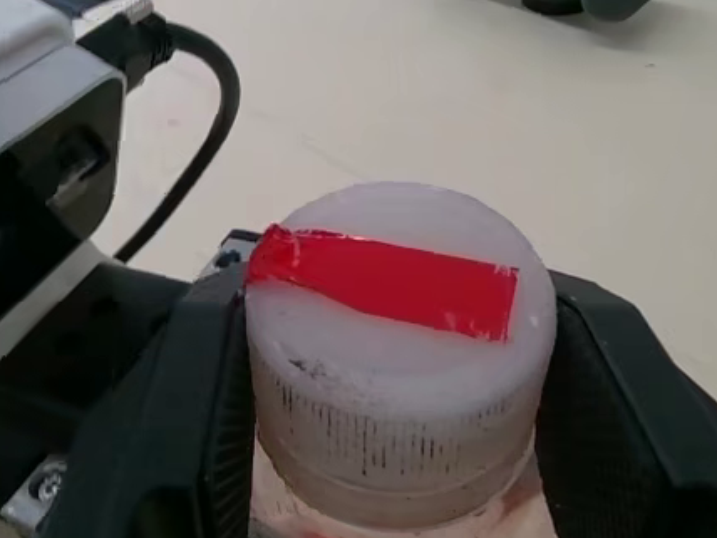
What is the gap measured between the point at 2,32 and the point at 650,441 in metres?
0.097

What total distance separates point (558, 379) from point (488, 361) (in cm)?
1.3

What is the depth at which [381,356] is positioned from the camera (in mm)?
74

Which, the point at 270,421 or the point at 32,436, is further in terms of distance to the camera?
the point at 32,436

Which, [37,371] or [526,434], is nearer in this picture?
[526,434]

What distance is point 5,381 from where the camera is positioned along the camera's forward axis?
0.118m

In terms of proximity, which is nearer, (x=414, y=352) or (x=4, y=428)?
(x=414, y=352)

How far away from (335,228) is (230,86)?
0.330ft

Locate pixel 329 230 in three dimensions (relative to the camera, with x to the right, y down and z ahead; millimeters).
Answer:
(-4, -5, 86)

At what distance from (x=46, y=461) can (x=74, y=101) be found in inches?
2.66

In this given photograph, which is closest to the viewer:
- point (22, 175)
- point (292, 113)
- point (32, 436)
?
point (22, 175)

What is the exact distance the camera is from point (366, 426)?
0.237 ft

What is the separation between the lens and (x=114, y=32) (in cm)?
12.0

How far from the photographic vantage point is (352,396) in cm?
7.1

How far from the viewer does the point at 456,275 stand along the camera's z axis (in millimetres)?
80

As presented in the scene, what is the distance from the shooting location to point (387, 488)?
79mm

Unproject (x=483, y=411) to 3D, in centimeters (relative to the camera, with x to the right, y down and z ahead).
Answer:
(1.3, 1.5, 7.2)

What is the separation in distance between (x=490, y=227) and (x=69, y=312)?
87mm

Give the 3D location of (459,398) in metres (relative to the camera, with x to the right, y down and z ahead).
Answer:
(0.011, 0.013, 0.071)

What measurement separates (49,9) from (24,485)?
0.085 metres

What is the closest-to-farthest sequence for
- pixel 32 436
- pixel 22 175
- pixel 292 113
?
pixel 22 175 < pixel 32 436 < pixel 292 113

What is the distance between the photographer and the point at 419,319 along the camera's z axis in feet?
0.252

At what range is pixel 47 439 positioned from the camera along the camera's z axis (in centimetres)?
11.8
